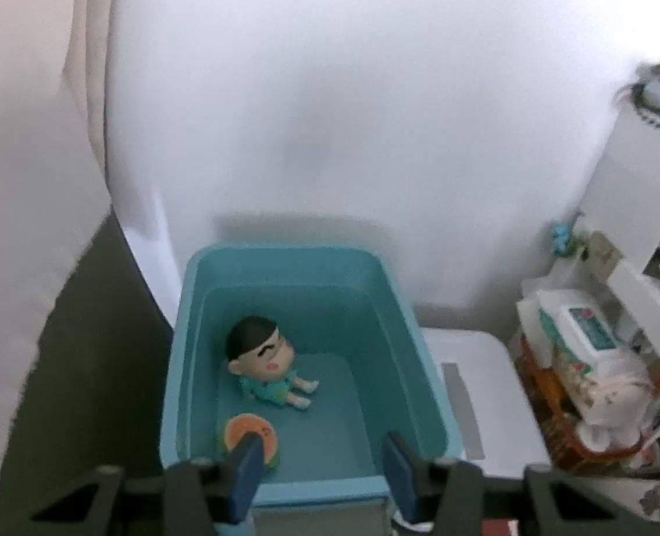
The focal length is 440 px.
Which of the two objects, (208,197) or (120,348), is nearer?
(120,348)

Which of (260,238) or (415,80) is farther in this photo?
(260,238)

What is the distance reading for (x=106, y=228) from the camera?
0.374 m

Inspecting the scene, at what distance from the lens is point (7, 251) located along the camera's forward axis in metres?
0.214

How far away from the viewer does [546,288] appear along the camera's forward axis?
0.525 metres

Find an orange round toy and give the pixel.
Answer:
[241, 425]

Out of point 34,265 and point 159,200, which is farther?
point 159,200

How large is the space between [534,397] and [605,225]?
24.2cm

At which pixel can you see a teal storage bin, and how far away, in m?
(400, 330), 0.357 m

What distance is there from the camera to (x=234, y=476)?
0.297 ft

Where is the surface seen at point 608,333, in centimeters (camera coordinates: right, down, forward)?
(34.3, 6.7, 44.2)

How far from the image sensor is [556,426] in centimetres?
42.7

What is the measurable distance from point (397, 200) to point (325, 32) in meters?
0.218

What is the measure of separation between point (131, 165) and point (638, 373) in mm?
628

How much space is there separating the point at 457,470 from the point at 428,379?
0.709 ft

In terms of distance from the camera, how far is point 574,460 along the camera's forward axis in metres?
0.399

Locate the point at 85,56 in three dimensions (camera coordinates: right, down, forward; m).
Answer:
(-0.224, -0.211, 0.321)

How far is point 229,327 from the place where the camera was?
1.442 feet

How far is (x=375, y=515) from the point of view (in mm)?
231
